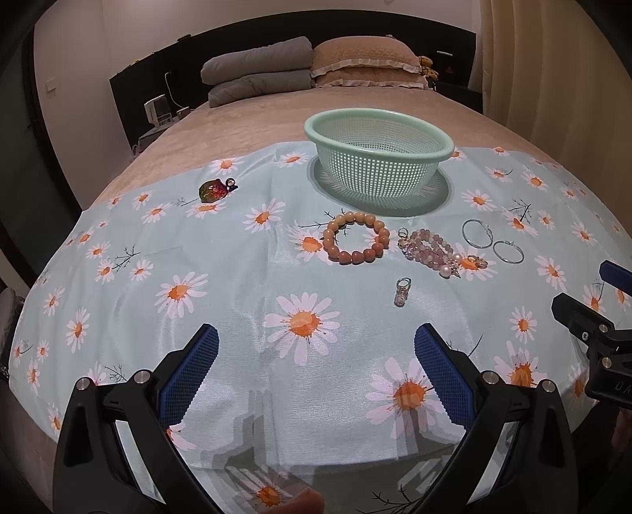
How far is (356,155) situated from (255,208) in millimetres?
142

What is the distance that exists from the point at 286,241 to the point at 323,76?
132.2 cm

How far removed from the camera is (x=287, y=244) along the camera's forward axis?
0.251 meters

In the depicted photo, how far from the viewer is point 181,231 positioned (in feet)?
0.945

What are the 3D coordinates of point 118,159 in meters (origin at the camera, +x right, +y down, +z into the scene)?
(-1.651, -0.821, 1.416)

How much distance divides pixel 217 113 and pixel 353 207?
0.973 metres

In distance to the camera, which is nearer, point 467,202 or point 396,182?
point 396,182

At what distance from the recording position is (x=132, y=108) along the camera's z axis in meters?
1.302

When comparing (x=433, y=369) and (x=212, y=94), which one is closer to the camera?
(x=433, y=369)

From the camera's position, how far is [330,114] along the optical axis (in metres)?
0.337

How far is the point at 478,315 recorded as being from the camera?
0.570 ft

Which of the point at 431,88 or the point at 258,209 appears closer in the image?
the point at 258,209

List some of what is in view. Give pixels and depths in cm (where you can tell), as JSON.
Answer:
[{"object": "mint-green basket", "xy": [377, 158], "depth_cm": 22.9}, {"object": "daisy-print cloth", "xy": [244, 276], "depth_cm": 22.3}, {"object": "small sparkly charm", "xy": [403, 290], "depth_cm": 20.3}, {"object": "peach bead bracelet", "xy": [355, 242]}, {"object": "dark iridescent pendant", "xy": [213, 190], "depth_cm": 33.6}]

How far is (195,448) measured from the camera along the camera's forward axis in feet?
0.391

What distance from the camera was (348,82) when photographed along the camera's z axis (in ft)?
3.661

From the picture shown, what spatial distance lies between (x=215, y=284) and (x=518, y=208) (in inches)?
16.70

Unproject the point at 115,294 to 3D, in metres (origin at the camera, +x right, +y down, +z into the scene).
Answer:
(-0.241, 0.045, 0.219)

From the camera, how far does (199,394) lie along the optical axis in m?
0.149
